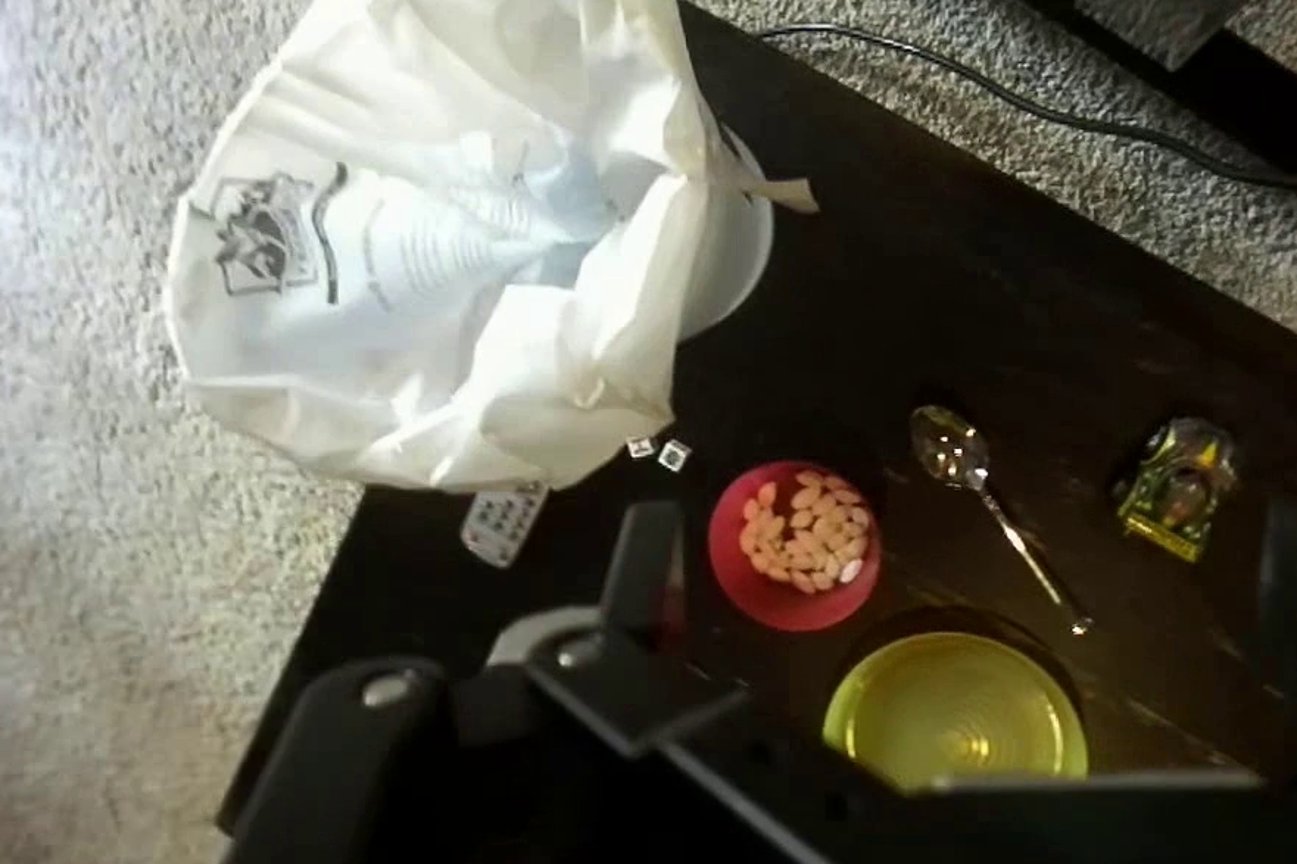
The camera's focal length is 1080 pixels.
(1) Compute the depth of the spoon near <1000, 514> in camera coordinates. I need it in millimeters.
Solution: ~753 mm
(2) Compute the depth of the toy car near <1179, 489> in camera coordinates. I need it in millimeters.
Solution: ~706 mm
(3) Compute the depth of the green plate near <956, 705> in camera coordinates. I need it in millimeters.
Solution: ~784 mm
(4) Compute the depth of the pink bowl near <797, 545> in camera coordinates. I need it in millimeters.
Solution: ~794 mm
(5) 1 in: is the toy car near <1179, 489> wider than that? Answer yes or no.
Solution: yes
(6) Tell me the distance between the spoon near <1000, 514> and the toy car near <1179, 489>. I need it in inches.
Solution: ~4.7 in
